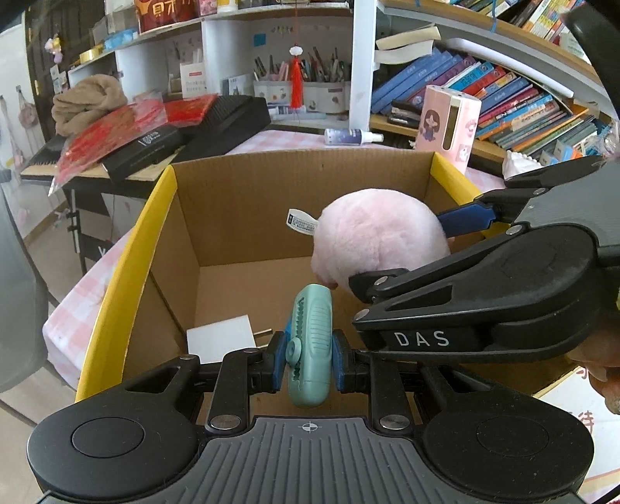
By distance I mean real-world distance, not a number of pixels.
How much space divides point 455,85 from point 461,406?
63.0cm

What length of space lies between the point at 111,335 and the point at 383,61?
59.7 centimetres

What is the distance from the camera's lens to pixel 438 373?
80mm

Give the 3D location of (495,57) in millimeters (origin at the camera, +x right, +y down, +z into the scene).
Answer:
(358, -411, 366)

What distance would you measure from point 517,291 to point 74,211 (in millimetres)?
1301

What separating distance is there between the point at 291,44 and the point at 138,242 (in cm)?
82.4

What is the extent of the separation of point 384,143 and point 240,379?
561mm

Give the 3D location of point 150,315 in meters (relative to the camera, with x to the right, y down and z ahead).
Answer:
(-0.091, 0.027, 0.144)

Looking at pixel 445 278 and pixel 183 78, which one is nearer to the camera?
pixel 445 278

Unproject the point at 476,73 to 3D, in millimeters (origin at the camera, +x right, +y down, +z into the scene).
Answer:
(338, -399, 424)

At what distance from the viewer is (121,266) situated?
0.120m

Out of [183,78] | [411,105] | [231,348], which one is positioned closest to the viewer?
[231,348]

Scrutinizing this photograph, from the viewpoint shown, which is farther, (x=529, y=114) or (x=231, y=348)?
(x=529, y=114)

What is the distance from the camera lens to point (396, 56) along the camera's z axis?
43.2cm

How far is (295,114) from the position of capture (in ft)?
2.059

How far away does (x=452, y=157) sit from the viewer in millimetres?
330

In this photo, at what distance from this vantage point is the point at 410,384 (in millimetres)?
87

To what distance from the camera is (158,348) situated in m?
0.148

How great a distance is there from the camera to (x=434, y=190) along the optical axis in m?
0.236

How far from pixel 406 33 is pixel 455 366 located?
60.2cm

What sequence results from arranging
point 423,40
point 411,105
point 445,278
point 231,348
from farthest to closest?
point 411,105
point 423,40
point 231,348
point 445,278

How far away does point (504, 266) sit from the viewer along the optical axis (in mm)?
71

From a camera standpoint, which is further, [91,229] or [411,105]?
[91,229]
